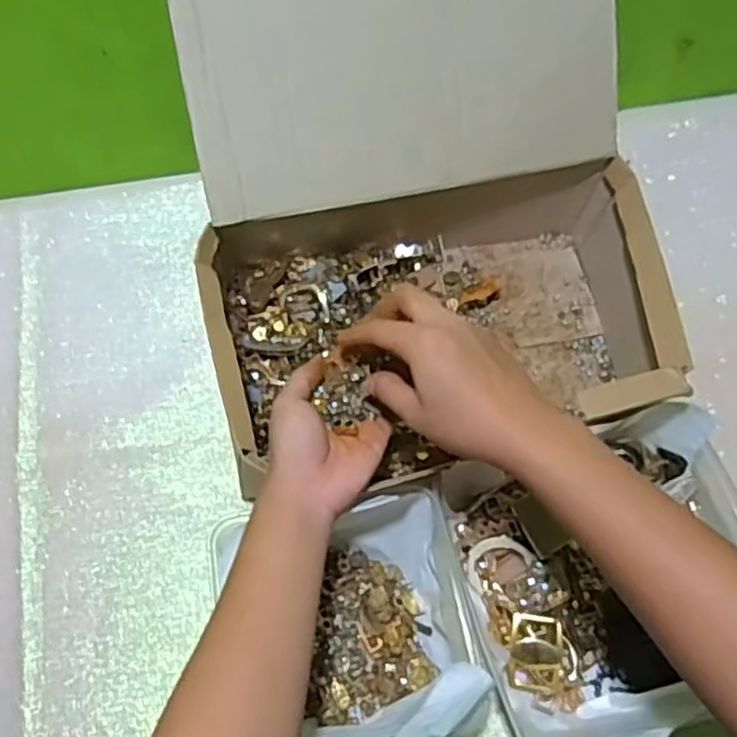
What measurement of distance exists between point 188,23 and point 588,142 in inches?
12.17

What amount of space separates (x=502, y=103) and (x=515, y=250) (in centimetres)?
14.9

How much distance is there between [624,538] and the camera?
359 mm

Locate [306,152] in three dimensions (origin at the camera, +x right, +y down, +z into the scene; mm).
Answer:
(-49, -163, 566)

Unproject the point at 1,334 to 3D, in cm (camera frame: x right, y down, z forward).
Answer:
(-32.9, -3.1, 63.4)

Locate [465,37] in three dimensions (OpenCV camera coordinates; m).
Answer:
(0.069, -0.242, 0.564)

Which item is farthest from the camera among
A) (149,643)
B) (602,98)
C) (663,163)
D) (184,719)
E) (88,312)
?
(663,163)

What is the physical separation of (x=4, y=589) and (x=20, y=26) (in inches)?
16.93

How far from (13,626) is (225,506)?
7.17 inches

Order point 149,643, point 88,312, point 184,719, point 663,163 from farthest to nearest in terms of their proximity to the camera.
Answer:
point 663,163, point 88,312, point 149,643, point 184,719

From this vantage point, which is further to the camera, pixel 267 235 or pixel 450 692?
pixel 267 235

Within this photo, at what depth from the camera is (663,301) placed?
1.776 feet

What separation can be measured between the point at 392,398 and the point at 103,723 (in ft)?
1.03

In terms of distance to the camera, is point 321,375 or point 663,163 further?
point 663,163

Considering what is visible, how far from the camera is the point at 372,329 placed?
0.44 m

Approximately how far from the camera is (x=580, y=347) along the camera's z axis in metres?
0.64

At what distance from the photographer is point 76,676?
0.51 metres

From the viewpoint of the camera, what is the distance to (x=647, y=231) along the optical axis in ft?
1.87

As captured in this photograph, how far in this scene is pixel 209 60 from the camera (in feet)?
1.74

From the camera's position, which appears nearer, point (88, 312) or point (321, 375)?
point (321, 375)

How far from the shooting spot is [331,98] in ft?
1.85

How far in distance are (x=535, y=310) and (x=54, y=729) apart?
0.50 meters

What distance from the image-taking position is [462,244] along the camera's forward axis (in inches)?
27.32
